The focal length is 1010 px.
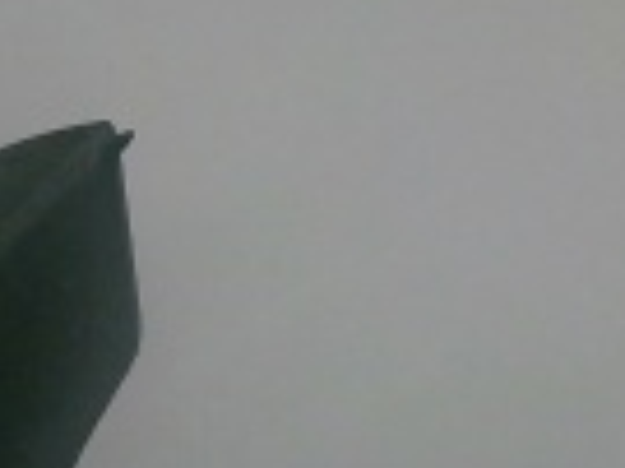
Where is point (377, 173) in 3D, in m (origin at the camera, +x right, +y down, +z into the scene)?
(0.017, -0.016, 0.262)

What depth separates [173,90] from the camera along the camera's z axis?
284mm

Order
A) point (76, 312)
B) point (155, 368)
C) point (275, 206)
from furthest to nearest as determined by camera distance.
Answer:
point (275, 206) > point (155, 368) > point (76, 312)

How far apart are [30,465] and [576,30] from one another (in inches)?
10.47

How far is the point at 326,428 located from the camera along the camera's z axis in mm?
204

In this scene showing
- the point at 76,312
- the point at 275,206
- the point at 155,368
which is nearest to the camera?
the point at 76,312

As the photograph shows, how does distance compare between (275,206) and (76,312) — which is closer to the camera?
(76,312)

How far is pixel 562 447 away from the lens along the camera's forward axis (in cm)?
20.1

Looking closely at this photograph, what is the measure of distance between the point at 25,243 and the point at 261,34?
0.230 m

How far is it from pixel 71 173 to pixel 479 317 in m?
0.147

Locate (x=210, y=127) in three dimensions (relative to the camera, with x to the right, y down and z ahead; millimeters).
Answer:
(-26, -28, 273)

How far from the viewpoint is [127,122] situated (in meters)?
0.274

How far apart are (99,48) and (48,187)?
21.6cm

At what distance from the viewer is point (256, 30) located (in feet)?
1.007

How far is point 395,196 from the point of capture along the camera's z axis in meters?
0.255

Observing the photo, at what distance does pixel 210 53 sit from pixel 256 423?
13.1 cm

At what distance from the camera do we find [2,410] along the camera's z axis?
80mm

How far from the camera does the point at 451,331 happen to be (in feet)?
0.732

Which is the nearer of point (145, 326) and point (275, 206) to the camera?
point (145, 326)

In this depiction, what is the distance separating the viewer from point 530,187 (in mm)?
259

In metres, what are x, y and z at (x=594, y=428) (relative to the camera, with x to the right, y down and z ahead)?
(0.059, 0.040, 0.204)

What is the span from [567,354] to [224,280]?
79mm
